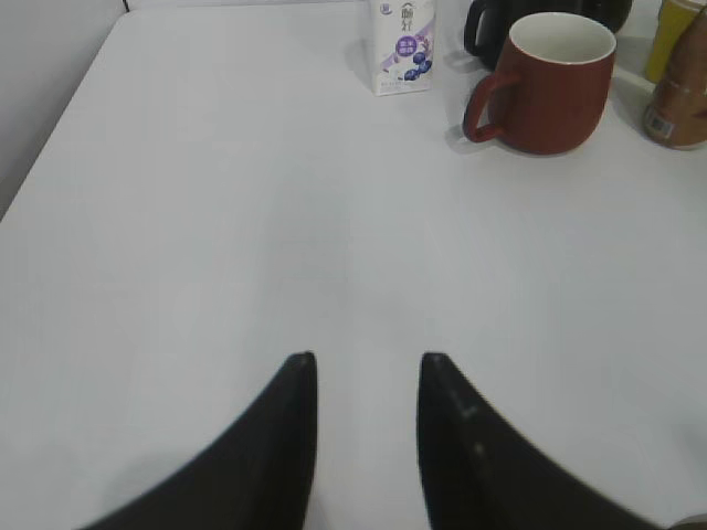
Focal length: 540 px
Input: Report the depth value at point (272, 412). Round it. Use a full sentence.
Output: From the lens, point (272, 412) is about 9 centimetres away.
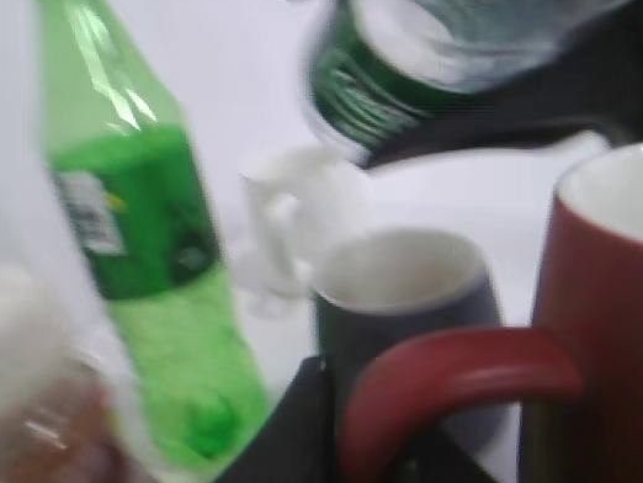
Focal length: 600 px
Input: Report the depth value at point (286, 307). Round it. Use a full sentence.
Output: From the lens, point (286, 307) is about 42 centimetres away.
